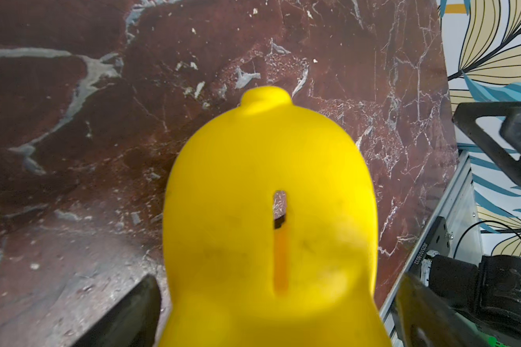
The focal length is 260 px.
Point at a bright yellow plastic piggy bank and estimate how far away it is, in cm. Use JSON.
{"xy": [274, 307], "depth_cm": 8.1}
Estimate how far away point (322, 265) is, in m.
0.086
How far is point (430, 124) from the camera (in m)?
0.452
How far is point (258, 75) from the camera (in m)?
0.209
